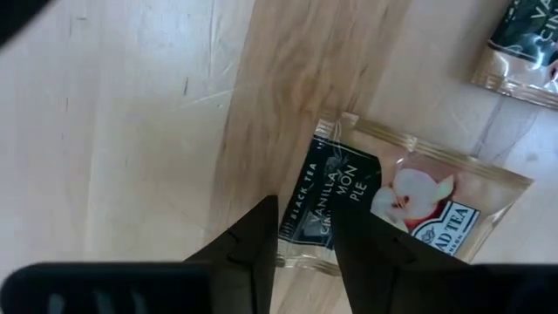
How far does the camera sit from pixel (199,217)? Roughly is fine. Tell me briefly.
Pixel (199,217) lies at roughly 10 centimeters from the camera.
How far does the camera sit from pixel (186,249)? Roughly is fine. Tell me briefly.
Pixel (186,249) lies at roughly 10 centimeters from the camera.
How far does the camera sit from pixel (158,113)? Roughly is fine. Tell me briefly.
Pixel (158,113) lies at roughly 9 centimeters from the camera.
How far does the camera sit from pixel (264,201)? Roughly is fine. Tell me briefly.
Pixel (264,201) lies at roughly 10 centimeters from the camera.
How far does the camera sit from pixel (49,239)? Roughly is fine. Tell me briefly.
Pixel (49,239) lies at roughly 10 centimeters from the camera.
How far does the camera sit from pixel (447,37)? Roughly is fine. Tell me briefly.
Pixel (447,37) lies at roughly 8 centimeters from the camera.
